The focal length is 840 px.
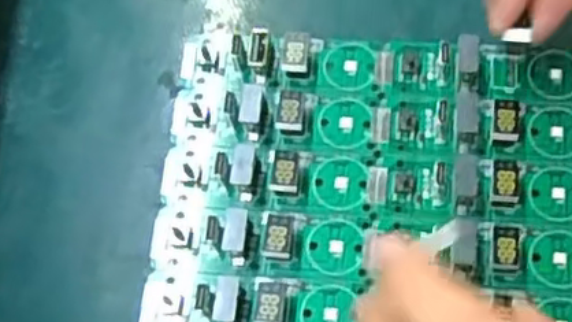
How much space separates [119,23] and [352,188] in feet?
0.386

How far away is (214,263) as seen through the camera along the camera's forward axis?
0.861 feet

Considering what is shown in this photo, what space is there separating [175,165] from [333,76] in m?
0.061

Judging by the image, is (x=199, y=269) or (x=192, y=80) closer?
(x=199, y=269)

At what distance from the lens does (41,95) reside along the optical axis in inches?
12.37

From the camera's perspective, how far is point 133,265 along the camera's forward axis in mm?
285

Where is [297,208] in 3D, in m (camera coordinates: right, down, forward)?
(0.004, 0.015, 0.268)

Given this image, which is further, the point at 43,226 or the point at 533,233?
the point at 43,226

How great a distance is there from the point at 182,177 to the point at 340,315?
6.9cm

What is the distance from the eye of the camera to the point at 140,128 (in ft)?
1.004

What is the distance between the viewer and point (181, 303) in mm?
259

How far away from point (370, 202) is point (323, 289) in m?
0.032

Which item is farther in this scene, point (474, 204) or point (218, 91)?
point (218, 91)

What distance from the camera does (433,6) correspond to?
310 millimetres

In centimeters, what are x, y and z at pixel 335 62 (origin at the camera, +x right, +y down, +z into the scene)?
(1.7, -3.3, 28.7)

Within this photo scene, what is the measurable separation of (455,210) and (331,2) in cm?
10.1

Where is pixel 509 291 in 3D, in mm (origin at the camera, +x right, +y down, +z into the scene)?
(68, 39, 248)

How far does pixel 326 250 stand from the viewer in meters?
0.260

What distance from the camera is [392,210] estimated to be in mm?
264

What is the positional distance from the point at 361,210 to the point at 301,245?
22mm

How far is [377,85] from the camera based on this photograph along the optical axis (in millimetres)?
282

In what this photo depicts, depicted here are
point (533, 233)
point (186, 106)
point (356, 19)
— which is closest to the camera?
point (533, 233)

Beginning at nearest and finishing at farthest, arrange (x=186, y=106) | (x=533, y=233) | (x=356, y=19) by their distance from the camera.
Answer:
(x=533, y=233)
(x=186, y=106)
(x=356, y=19)
